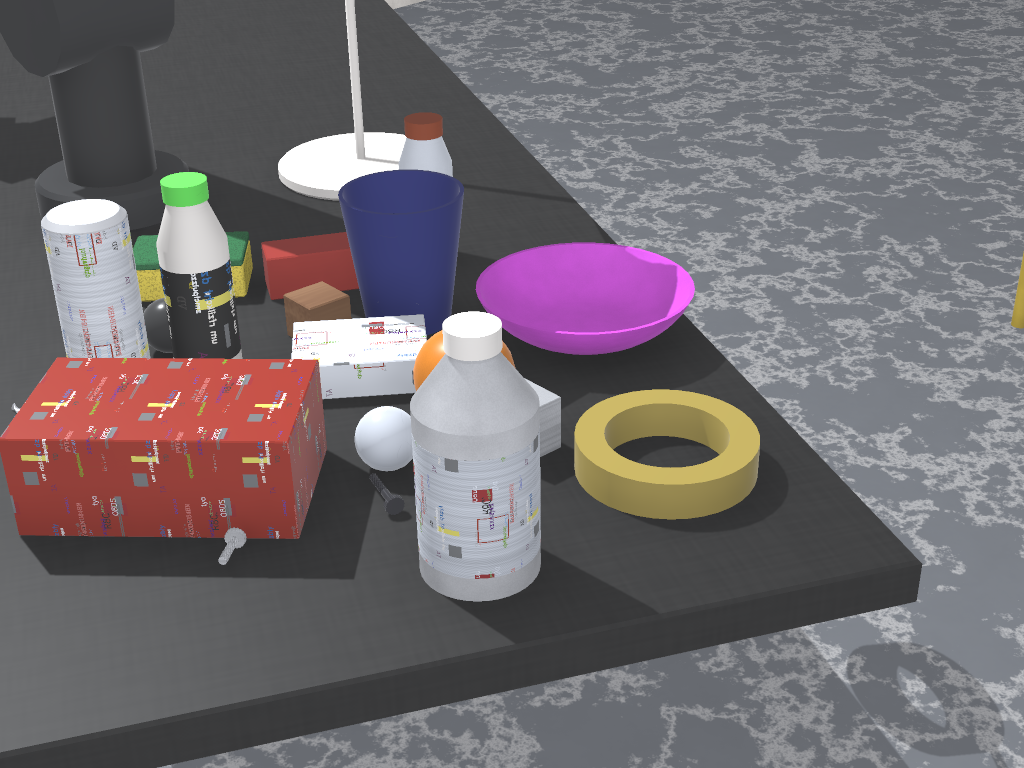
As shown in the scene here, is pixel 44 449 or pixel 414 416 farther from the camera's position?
pixel 44 449

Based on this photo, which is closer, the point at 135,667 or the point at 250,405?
the point at 135,667

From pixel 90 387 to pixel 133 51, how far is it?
0.458 m

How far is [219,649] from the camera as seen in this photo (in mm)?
704

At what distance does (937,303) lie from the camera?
262.3 cm

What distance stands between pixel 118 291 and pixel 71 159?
0.360 m

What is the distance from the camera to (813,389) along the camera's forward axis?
2338 mm

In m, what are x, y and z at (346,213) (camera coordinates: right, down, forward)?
(-0.117, -0.120, 0.971)

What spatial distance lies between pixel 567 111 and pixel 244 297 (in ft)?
8.944

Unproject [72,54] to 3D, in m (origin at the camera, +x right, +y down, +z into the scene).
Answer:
(-0.357, -0.267, 1.118)

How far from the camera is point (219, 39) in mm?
1756

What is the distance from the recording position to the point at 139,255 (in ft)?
3.504

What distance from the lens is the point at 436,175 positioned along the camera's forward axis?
3.341 feet

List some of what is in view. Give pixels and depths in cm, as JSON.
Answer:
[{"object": "bolt", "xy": [232, 542], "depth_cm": 77.3}, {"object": "box", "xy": [167, 448], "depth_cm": 76.2}]

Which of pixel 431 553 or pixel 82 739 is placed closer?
pixel 82 739

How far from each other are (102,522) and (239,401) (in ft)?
0.340

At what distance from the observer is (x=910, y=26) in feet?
14.452

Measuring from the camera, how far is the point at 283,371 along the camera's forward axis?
2.718ft
